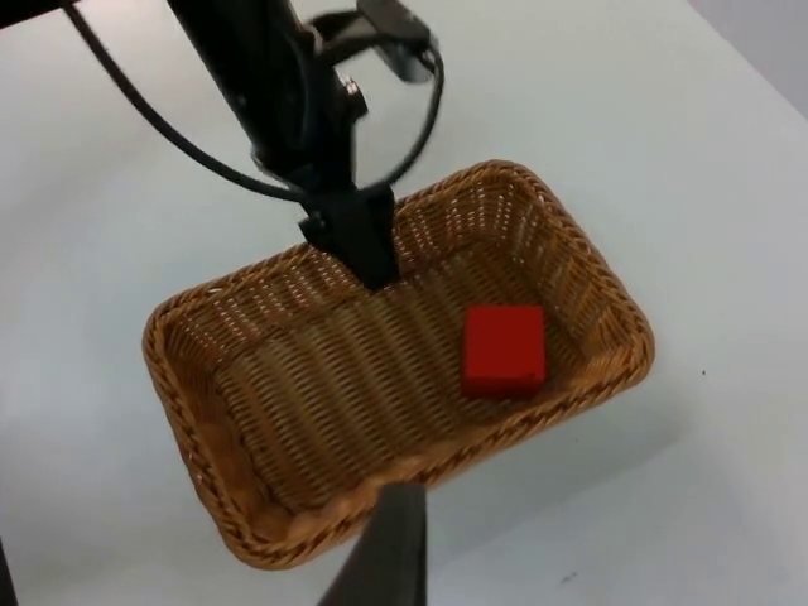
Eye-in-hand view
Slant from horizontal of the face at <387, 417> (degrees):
1 deg
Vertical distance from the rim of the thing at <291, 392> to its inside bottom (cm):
5.3 cm
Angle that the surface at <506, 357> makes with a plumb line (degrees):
88 deg
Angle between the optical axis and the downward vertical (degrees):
29 deg
